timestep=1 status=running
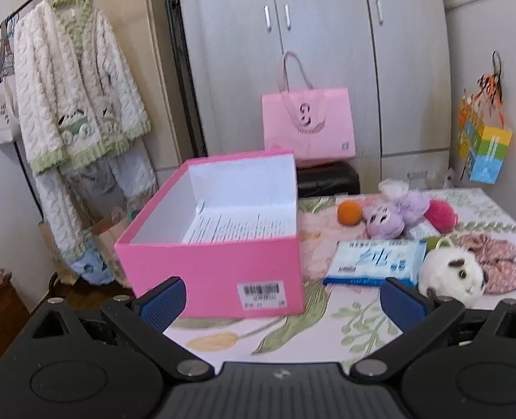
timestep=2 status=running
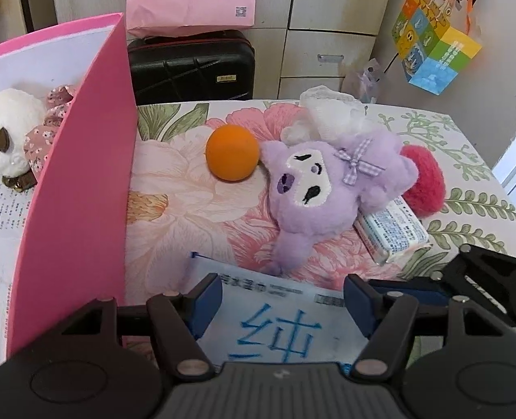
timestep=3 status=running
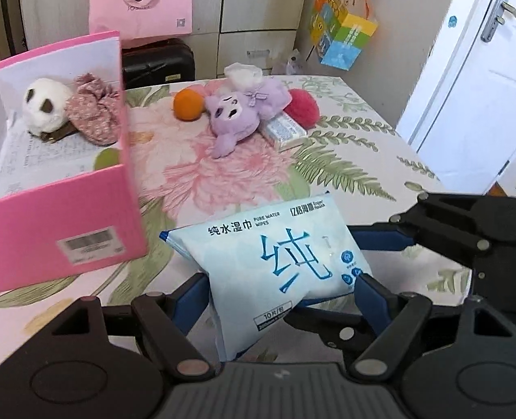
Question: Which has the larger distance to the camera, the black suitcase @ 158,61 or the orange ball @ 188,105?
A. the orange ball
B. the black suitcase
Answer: B

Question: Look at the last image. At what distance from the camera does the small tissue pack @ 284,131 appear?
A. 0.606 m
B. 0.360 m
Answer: B

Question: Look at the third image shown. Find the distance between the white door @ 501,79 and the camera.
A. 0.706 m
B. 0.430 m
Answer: A

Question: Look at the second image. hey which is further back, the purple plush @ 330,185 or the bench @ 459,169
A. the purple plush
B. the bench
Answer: B

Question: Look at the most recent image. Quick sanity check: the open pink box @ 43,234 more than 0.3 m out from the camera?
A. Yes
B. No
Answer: B

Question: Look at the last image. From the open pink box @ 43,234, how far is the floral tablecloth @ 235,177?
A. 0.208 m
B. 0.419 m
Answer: A

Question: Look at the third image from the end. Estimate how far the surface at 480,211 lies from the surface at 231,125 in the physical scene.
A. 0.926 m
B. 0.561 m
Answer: A

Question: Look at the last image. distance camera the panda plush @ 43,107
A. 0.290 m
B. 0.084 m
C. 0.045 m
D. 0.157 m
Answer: A

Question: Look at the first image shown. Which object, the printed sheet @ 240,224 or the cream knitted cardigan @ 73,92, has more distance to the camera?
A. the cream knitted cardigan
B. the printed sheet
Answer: A

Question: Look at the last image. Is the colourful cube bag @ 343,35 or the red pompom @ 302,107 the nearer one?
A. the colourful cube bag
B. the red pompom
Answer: B

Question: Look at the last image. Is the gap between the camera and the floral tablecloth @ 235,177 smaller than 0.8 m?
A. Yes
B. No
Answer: A

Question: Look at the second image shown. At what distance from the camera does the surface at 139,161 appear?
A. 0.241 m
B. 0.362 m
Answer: A

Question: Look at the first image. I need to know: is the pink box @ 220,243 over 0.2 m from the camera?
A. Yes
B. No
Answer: A

